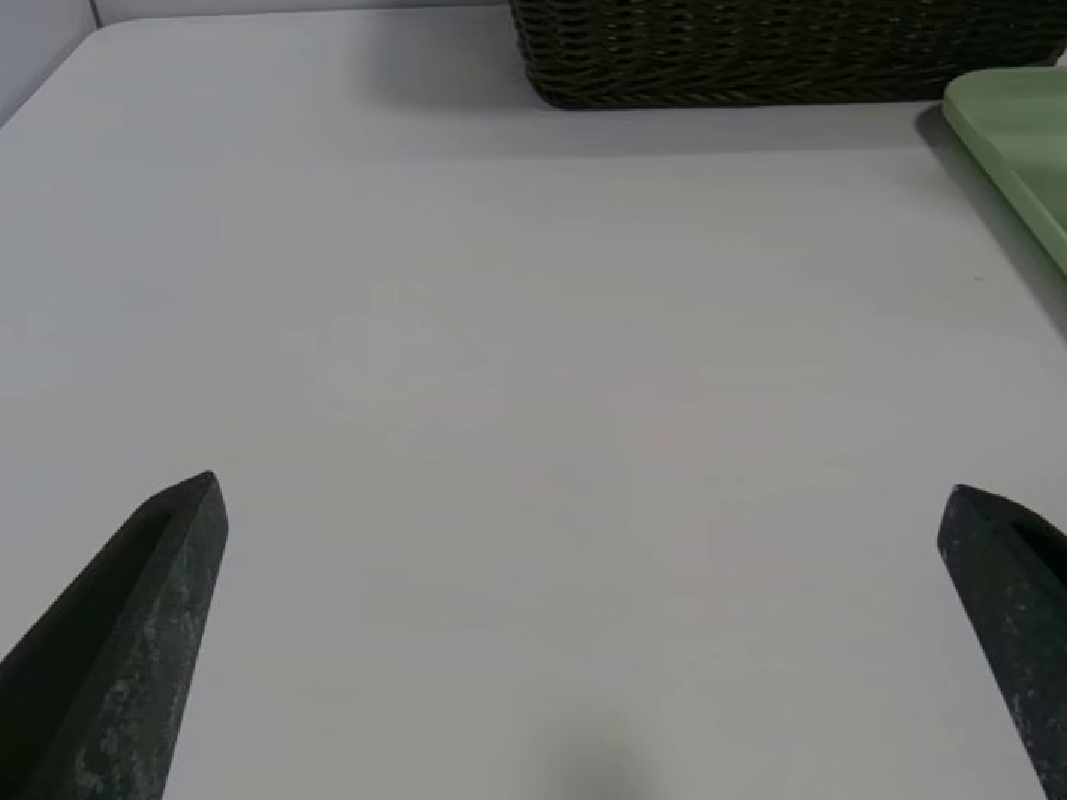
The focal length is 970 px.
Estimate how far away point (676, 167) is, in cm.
39.4
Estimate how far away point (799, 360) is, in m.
0.295
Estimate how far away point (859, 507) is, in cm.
24.9
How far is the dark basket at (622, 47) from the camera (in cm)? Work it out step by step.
Actual span ≈ 23.6 cm
Edges: (520, 48), (1063, 48)
Apparent span = 1063 - 520 = 543 px
Distance = focal length * actual span / apparent span = 970 * 23.6 / 543 = 42.2 cm
